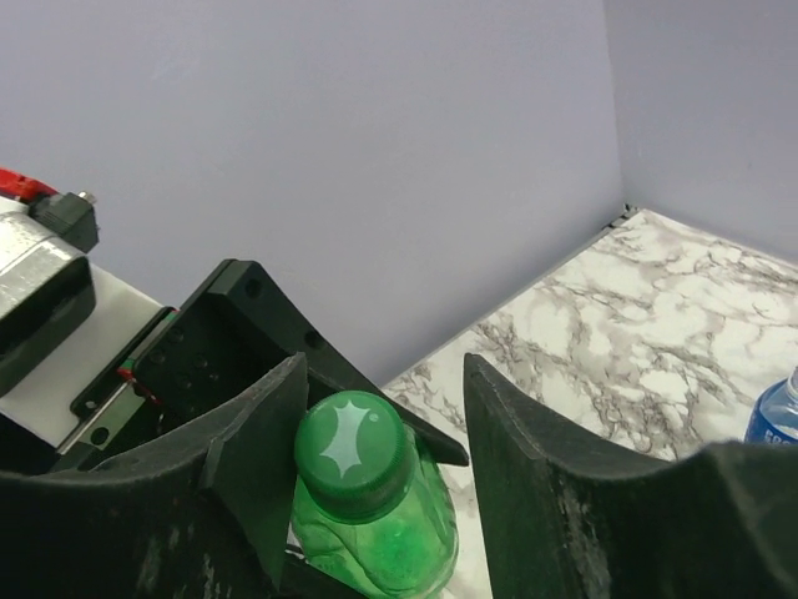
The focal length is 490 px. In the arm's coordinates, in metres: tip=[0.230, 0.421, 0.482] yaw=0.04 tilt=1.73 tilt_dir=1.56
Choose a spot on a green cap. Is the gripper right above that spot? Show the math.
Green cap: at (353, 454)
Where the gripper would land: (436, 459)
Gap right in the picture ≈ -0.003 m
Gap up in the picture ≈ -0.035 m
Picture right, in the arm's axes = (cos(yaw), sin(yaw)) = (cos(0.04), sin(0.04)) = (0.999, 0.040)
Picture up, in the arm's axes = (-sin(yaw), cos(yaw)) = (-0.040, 0.999)
Move = gap right * picture right + gap up * picture up = -0.003 * (0.999, 0.040) + (-0.035) * (-0.040, 0.999) = (-0.002, -0.035) m
Target = tip + move = (0.230, 0.421) + (-0.002, -0.035) = (0.228, 0.386) m
Length of the move = sqrt((-0.002)^2 + (-0.035)^2) = 0.035 m
Lined up (within 0.02 m)? 0.035 >= 0.02, so no
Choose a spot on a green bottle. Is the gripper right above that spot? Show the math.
Green bottle: at (389, 555)
Where the gripper would land: (436, 459)
Gap right in the picture ≈ -0.015 m
Gap up in the picture ≈ -0.035 m
Picture right, in the arm's axes = (cos(yaw), sin(yaw)) = (cos(0.04), sin(0.04)) = (0.999, 0.040)
Picture up, in the arm's axes = (-sin(yaw), cos(yaw)) = (-0.040, 0.999)
Move = gap right * picture right + gap up * picture up = -0.015 * (0.999, 0.040) + (-0.035) * (-0.040, 0.999) = (-0.014, -0.036) m
Target = tip + move = (0.230, 0.421) + (-0.014, -0.036) = (0.216, 0.385) m
Length of the move = sqrt((-0.014)^2 + (-0.036)^2) = 0.039 m
Lined up (within 0.02 m)? 0.039 >= 0.02, so no
